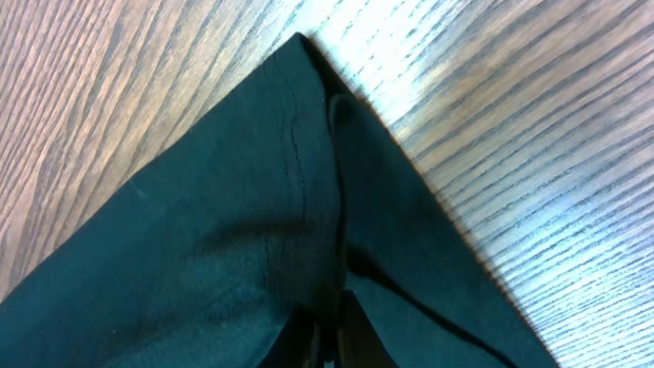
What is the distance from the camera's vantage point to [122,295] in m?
0.204

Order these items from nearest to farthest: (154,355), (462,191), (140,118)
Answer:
1. (462,191)
2. (140,118)
3. (154,355)

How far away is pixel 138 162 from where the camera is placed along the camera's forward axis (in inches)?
7.46

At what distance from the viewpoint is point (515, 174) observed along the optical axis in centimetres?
14.0

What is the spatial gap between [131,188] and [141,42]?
0.077 metres

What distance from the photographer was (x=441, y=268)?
15.6cm

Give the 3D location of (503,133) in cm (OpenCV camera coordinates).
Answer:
(7.1, -2.0, 13.6)

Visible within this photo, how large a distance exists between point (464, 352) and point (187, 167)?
0.541ft

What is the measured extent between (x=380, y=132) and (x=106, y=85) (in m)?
0.145

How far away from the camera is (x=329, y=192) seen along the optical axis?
15.4 centimetres

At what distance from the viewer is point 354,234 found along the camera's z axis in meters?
0.157

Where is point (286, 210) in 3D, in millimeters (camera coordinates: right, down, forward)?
(-19, 12, 161)

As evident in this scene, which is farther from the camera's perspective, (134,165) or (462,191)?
(134,165)

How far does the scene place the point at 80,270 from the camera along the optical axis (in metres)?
0.211

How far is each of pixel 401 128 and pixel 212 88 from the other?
9.1 cm

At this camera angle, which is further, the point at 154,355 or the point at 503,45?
the point at 154,355

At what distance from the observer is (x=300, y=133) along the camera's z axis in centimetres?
14.9

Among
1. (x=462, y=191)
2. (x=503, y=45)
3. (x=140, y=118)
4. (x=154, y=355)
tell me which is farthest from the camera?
(x=154, y=355)

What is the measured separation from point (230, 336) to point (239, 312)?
0.065ft

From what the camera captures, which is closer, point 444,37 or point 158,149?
point 444,37

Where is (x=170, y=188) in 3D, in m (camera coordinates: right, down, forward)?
(-0.082, 0.002, 0.178)

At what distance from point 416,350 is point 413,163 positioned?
0.094 meters

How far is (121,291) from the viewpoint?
0.666ft
